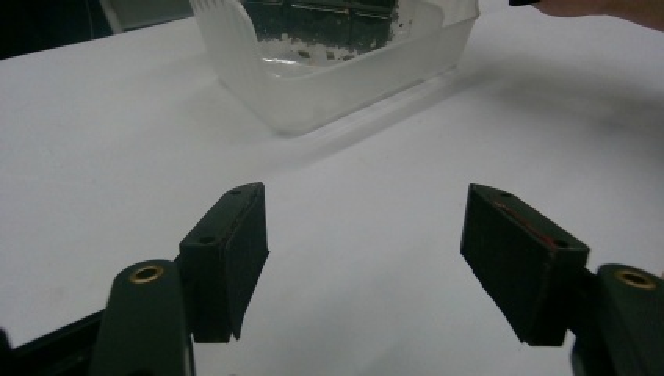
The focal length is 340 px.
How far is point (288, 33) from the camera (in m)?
0.326
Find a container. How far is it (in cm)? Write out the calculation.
Pixel: (307, 58)
Endpoints: (213, 66), (453, 66)
Size in pixels = 453 - 213 = 240 px
Physical size ~ 22.4 cm
Depth = focal length * physical size / size in pixels = 340 * 22.4 / 240 = 31.7 cm
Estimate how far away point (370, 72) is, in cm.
26.0
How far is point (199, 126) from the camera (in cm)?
26.7
